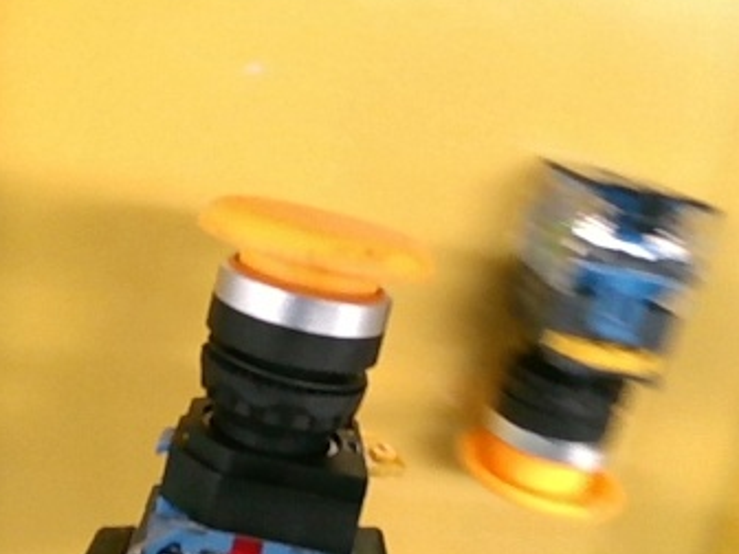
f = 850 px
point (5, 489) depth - 225 millimeters
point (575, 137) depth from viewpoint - 216 millimeters
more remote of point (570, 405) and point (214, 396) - point (570, 405)
